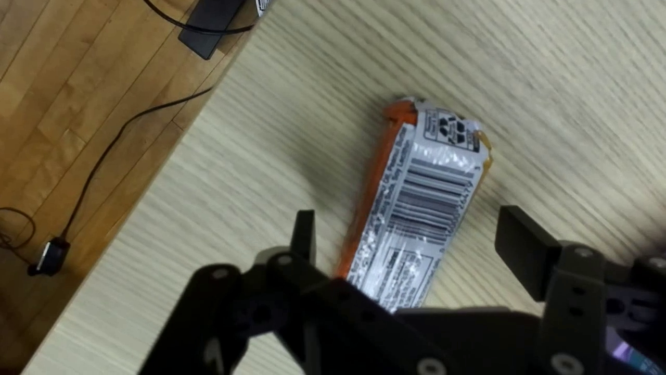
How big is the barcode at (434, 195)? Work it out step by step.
Actual span ≈ 3.1 cm
Edges: (418, 239), (445, 166)
Span in the image = √((445 − 418)² + (239 − 166)²) = 78 px
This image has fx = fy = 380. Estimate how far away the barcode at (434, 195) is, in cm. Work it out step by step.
Distance from the camera = focal length × actual span ÷ span in the image = 380 × 3.1 ÷ 78 = 15.1 cm
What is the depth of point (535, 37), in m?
0.146
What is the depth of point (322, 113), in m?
0.161
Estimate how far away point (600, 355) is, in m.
0.071
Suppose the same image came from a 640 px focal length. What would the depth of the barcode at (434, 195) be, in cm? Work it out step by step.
Distance from the camera = focal length × actual span ÷ span in the image = 640 × 3.1 ÷ 78 = 25.4 cm
